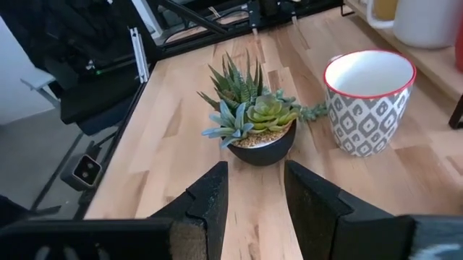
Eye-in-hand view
**Of the gripper's right or left sides in the wrist camera view, which one has the patterned mug?**
right

**If a spotlight crossed the photo starting at the right edge, would it light the patterned mug after or before lighting the centre?**
before

